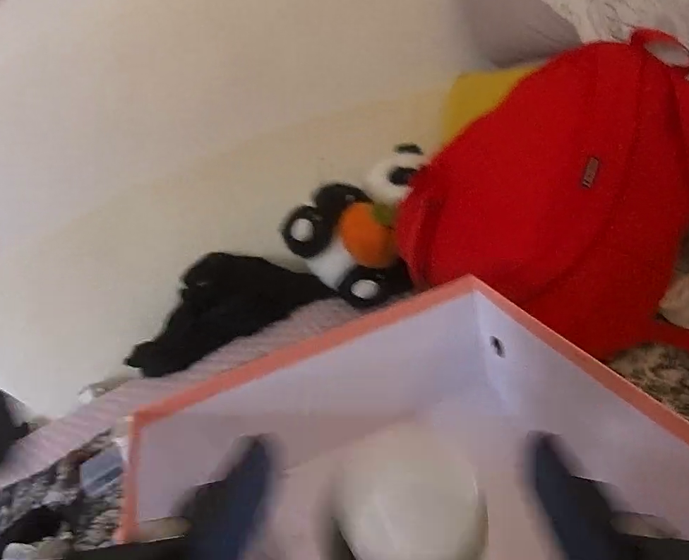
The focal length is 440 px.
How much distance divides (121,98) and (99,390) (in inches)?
21.66

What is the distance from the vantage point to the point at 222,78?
2.333ft

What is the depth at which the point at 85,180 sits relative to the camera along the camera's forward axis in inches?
27.00

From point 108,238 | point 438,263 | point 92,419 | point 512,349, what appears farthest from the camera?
point 108,238

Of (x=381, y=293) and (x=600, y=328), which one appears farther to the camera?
(x=381, y=293)

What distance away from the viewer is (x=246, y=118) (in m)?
0.75

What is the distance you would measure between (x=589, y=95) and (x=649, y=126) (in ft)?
0.27

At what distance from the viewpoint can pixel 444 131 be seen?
33.79 inches

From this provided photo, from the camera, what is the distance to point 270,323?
2.425ft

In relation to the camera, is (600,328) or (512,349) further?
(600,328)

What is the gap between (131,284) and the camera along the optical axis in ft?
2.50

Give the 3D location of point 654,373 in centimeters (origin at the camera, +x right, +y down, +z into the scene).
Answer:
(33.5, 9.4, 37.7)

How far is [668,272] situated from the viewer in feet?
1.33

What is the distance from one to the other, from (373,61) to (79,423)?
0.86m

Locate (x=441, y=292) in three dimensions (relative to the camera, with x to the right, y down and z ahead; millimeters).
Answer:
(91, 11, 403)

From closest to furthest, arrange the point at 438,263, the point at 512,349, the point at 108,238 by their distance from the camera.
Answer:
the point at 512,349 → the point at 438,263 → the point at 108,238

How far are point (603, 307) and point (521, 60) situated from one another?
574 millimetres

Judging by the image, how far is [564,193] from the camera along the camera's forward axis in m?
0.43

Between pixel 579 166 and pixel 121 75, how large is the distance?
2.458 feet

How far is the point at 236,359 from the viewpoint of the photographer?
2.178ft

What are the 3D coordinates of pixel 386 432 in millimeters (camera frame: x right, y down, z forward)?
(41, 153, 416)

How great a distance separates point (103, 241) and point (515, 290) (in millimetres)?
704

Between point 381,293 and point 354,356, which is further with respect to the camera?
point 381,293
